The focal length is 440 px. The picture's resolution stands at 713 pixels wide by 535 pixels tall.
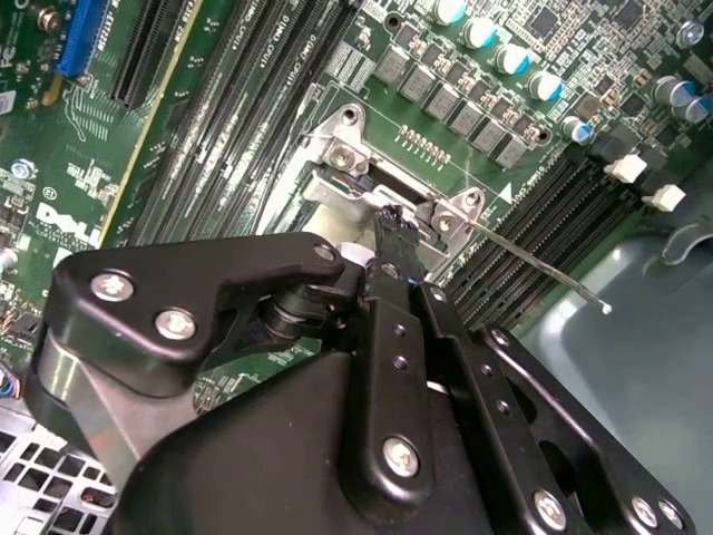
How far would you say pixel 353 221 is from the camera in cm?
16.5

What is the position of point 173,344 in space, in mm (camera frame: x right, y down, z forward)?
(-27, 12, 66)

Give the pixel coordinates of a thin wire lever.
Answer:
(534, 262)

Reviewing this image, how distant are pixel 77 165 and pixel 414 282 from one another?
0.436ft

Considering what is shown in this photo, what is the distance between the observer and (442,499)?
0.222 ft

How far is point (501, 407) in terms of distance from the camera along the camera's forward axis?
8.7 centimetres

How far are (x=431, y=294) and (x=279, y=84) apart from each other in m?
0.087

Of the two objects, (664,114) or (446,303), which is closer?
(446,303)

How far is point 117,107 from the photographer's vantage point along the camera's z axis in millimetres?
153

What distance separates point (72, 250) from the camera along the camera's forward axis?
0.597 ft

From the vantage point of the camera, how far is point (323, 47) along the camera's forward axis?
0.143m

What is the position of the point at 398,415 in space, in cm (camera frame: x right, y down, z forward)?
(0.7, 2.4, 7.1)

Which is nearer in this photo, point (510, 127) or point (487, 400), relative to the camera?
point (487, 400)

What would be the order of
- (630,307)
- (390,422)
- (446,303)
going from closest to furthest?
(390,422) < (446,303) < (630,307)

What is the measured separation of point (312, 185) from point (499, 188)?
0.071 metres

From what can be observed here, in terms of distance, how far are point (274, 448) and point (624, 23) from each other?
16.2 centimetres

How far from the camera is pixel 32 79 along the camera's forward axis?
129 millimetres

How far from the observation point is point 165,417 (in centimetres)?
6.6
